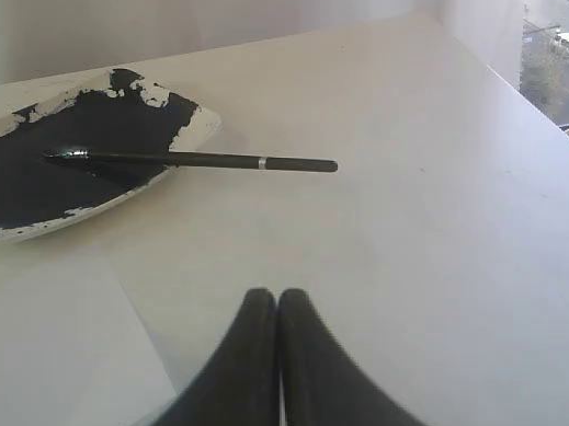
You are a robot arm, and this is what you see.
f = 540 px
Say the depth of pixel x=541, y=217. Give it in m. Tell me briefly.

Roughly 0.379 m.

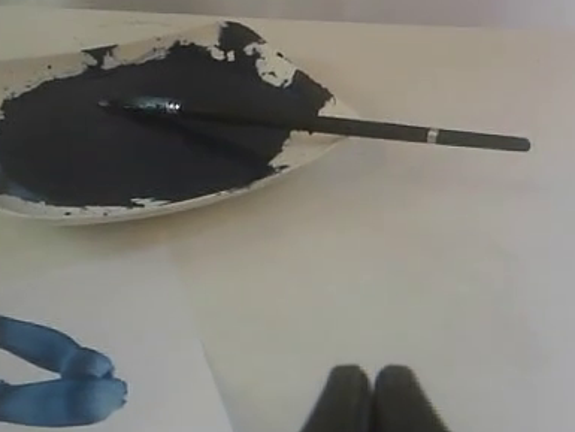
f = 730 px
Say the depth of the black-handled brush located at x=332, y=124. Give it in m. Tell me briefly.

Roughly 0.510 m.

